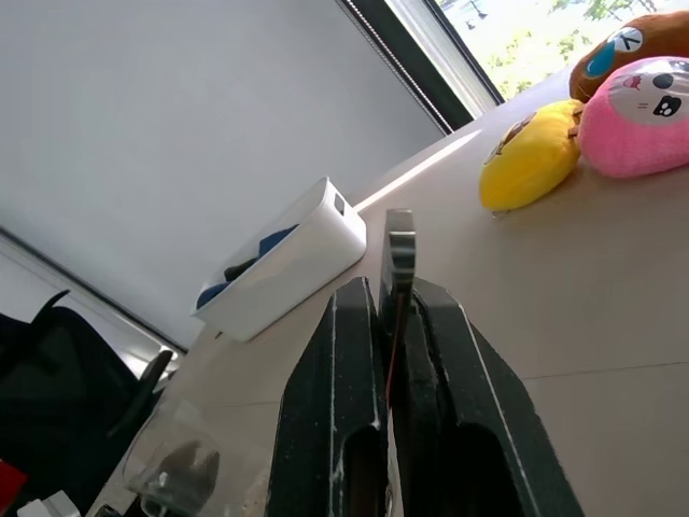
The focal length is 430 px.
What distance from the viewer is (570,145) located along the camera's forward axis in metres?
0.30

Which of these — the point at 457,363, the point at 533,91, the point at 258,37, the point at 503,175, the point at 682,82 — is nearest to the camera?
the point at 457,363

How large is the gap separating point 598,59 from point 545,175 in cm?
10.0

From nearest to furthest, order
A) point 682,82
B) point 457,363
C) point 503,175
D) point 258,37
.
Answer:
point 457,363, point 682,82, point 503,175, point 258,37

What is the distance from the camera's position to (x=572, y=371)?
216mm

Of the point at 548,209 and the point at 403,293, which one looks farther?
the point at 548,209

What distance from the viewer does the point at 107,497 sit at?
1.816 ft

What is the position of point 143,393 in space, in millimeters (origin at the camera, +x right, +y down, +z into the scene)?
(-450, 313, 975)

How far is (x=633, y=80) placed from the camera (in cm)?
25.1

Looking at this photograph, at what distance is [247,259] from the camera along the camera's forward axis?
1.947 ft

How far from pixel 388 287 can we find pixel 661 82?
0.27m

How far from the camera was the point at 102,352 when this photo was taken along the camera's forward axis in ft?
3.40

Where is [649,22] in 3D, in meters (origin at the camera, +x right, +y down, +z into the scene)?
(0.220, -0.167, 0.296)

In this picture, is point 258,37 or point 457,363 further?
point 258,37

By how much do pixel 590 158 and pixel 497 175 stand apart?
0.223 ft

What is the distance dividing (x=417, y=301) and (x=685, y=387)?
0.17 meters

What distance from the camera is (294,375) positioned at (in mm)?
66

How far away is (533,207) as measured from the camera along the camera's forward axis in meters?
0.33

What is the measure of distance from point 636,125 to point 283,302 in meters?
0.40

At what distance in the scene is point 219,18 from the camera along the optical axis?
2.613 feet

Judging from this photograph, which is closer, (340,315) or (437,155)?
(340,315)

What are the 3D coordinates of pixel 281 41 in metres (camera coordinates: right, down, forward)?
(-0.107, -0.410, 0.798)

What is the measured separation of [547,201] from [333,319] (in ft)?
0.99
